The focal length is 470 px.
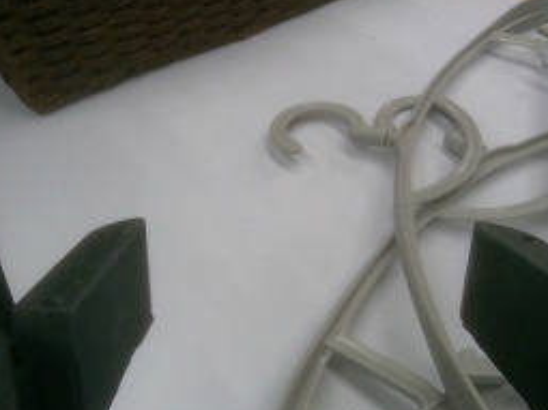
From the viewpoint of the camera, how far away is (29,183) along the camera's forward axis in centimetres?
31.0

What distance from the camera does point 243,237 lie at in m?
0.271

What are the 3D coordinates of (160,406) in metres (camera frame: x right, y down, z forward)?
(-0.051, 0.091, 0.207)

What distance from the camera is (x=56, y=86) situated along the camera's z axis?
0.355 meters

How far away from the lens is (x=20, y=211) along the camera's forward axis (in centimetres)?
29.4

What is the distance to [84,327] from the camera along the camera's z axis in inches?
2.77

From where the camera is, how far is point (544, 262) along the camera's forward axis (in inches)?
3.36

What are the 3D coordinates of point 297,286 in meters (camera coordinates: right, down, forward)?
(0.012, 0.043, 0.247)

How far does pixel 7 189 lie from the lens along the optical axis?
30.7 centimetres

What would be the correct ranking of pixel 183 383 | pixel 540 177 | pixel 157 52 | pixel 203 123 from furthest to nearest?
pixel 157 52 → pixel 203 123 → pixel 540 177 → pixel 183 383

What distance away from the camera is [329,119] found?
1.123 feet

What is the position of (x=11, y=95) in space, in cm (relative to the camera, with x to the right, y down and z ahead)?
(-21.7, -9.1, 38.1)

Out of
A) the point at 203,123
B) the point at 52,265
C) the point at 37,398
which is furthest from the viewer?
the point at 203,123

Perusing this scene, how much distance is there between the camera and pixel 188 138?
13.16 inches

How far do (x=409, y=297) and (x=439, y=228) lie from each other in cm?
5.2

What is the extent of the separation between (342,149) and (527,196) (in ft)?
0.382

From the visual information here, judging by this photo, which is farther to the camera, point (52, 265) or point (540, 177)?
point (540, 177)

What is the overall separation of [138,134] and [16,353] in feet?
0.953

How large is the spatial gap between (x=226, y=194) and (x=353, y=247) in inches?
3.42

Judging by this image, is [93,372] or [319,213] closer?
[93,372]

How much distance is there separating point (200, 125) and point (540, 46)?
0.277 m

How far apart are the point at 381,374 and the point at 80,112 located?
29.3 cm

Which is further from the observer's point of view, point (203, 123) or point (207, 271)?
point (203, 123)
